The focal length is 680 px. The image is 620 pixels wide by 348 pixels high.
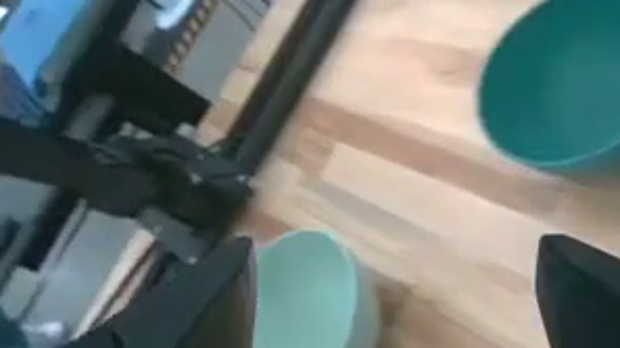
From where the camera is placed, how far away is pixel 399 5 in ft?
2.465

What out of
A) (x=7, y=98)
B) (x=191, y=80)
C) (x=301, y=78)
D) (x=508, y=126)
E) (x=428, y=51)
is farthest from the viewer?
(x=191, y=80)

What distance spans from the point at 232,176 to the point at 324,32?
0.205m

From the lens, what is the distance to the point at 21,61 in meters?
1.158

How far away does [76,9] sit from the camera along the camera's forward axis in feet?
3.561

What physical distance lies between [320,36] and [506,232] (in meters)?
0.382

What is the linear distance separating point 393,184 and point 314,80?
0.216 meters

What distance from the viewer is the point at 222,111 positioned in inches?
35.68

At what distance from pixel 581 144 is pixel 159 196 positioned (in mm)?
448

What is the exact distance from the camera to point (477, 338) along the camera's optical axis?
508 millimetres

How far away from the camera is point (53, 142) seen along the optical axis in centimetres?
61.7

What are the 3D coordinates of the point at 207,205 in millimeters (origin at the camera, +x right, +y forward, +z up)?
(-115, 775, -35)

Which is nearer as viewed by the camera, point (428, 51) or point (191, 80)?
point (428, 51)

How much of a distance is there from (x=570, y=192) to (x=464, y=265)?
0.332 ft

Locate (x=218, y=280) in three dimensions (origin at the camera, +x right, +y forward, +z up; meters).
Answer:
(-0.012, 0.088, -0.014)

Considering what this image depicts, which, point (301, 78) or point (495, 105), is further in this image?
point (301, 78)

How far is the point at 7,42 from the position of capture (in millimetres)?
1277

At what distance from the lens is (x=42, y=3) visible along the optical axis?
1248mm

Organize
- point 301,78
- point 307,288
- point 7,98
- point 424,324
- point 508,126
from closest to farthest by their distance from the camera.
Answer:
point 508,126
point 424,324
point 307,288
point 301,78
point 7,98

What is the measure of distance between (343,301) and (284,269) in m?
0.062

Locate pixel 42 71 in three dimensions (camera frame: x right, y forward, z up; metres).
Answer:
(-0.416, 1.062, 0.160)

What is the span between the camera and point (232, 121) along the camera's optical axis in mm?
861
